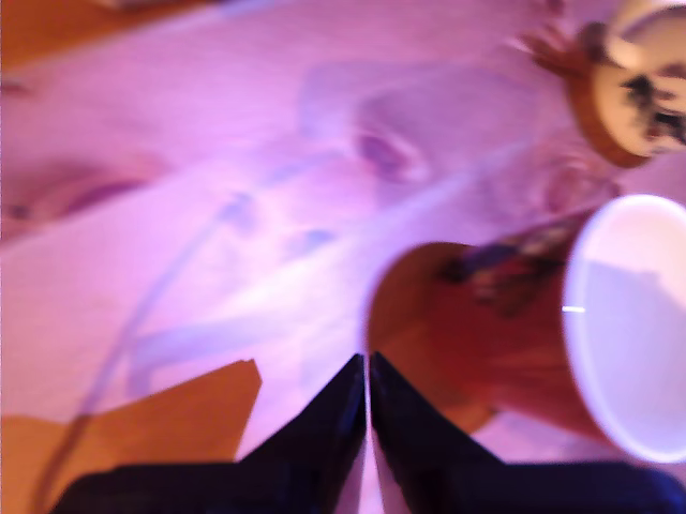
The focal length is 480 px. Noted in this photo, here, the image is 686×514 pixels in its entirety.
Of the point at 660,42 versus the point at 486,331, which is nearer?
the point at 486,331

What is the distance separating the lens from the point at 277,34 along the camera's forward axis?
0.201 metres

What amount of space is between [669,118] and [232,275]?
0.856 ft

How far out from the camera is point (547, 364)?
150mm

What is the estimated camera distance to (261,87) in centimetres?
19.5

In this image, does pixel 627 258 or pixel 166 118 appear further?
pixel 166 118

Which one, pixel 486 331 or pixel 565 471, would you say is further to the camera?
pixel 486 331

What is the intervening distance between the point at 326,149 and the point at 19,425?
146mm

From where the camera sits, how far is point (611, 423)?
0.466ft

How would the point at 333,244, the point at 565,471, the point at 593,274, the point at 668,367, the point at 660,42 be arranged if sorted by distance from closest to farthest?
the point at 565,471
the point at 593,274
the point at 668,367
the point at 333,244
the point at 660,42

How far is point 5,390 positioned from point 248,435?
7.8 cm

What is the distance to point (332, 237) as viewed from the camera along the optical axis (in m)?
0.202

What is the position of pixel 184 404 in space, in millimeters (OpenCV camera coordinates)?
(-60, 48, 171)

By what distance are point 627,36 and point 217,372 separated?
257 mm

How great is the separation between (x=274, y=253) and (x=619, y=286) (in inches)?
4.75

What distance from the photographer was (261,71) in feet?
0.643

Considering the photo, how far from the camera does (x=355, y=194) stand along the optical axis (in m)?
0.209

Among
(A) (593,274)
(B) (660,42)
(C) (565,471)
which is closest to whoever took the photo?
(C) (565,471)

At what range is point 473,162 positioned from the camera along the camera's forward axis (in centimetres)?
23.9

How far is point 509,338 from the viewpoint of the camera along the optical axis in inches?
6.20

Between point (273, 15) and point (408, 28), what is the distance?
67 mm

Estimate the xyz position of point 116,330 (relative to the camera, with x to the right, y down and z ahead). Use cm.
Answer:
(-8.1, 2.1, 16.4)

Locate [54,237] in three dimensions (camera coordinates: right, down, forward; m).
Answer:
(-0.098, -0.010, 0.159)
